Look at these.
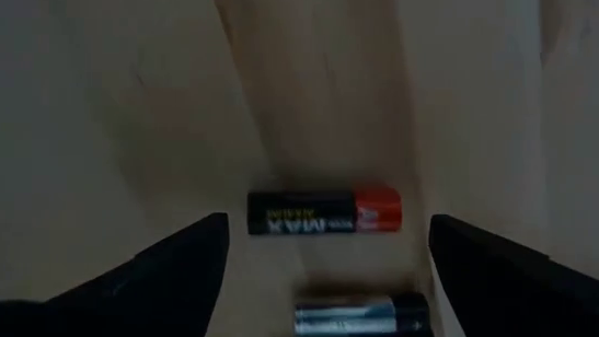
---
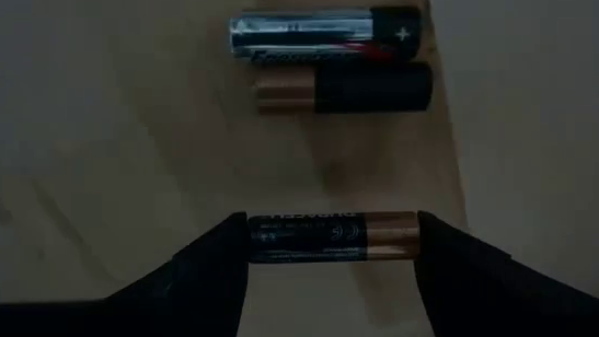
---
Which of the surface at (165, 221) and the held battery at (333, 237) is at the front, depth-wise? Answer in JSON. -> {"result": "held battery at (333, 237)"}
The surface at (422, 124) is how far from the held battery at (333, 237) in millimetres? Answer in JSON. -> {"result_mm": 48}
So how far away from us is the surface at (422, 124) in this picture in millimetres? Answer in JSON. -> {"result_mm": 111}
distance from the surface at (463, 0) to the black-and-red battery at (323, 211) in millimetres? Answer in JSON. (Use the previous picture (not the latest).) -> {"result_mm": 75}
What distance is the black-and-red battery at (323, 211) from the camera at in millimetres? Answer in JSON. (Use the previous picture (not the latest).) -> {"result_mm": 110}
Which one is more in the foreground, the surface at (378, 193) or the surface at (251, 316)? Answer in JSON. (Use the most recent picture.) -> {"result": "surface at (378, 193)"}
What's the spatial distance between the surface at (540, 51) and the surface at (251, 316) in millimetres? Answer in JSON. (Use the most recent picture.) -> {"result_mm": 135}
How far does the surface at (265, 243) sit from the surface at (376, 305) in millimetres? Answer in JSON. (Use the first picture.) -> {"result_mm": 46}
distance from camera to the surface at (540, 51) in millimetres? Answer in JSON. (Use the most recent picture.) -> {"result_mm": 102}
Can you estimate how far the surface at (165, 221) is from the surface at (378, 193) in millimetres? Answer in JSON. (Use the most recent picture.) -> {"result_mm": 74}
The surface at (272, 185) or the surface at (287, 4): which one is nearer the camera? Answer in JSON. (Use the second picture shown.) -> {"result": "surface at (287, 4)"}
